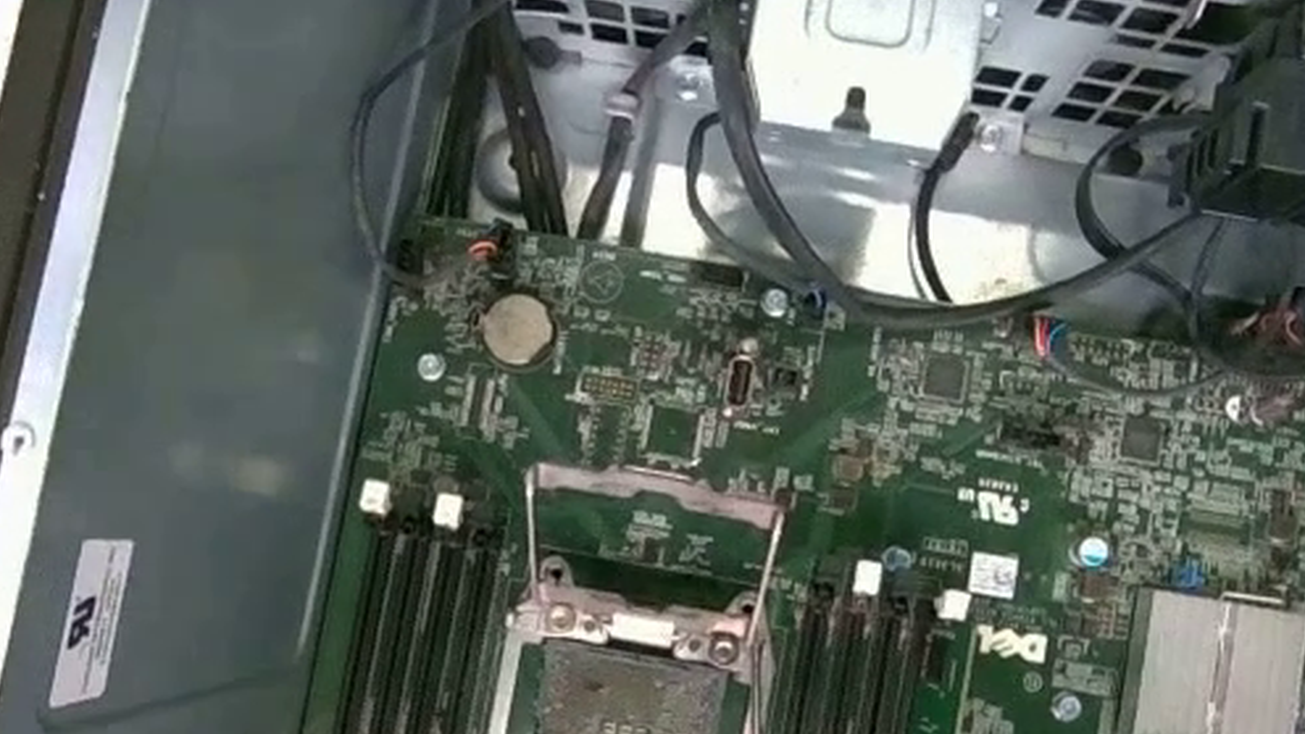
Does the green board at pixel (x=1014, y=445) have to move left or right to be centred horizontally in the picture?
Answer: left
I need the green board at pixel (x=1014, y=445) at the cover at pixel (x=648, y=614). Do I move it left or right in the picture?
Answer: left
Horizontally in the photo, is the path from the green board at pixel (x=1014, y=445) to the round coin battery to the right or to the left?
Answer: left
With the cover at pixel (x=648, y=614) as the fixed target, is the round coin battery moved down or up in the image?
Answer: down
